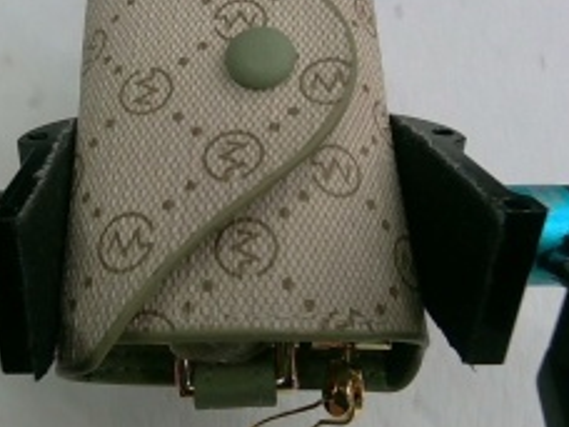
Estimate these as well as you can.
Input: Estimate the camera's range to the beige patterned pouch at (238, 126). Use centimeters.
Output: around 8.6 centimeters
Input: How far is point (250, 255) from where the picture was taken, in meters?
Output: around 0.082 meters
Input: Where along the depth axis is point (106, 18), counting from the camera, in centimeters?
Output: around 9.1 centimeters
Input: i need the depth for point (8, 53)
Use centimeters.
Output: around 16.2 centimeters
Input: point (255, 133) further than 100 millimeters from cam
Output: no
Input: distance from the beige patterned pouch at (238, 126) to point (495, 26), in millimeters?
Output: around 156 millimeters
